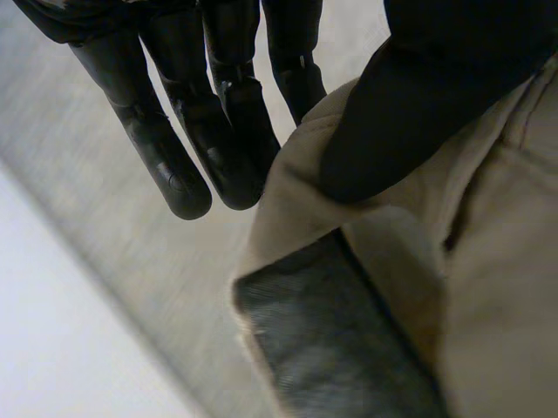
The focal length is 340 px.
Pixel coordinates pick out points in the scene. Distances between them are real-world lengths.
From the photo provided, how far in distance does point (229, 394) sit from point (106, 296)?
0.311 meters

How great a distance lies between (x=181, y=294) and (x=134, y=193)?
0.737ft

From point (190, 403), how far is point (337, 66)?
66.3 cm

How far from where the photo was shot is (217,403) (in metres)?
0.583

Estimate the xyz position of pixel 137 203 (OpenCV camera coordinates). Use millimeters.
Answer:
(-284, -17, 680)

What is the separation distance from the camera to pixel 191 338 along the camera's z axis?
61.6 cm

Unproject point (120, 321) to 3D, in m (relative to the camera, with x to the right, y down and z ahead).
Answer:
(-0.309, 0.214, 0.661)

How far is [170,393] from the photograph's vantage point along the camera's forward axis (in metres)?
0.623

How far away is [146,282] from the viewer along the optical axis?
2.154 feet

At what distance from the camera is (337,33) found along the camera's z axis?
638 millimetres

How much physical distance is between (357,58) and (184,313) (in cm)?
56.5

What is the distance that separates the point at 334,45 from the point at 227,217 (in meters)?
0.378

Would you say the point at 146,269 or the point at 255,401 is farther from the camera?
the point at 146,269

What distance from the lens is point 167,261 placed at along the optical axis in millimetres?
650

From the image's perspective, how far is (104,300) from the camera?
0.674m

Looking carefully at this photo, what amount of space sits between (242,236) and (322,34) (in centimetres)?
41.0

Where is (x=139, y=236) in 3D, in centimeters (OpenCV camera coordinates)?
(-27.7, 4.8, 67.2)

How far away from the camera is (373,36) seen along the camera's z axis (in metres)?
0.620

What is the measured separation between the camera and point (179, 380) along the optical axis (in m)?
0.613
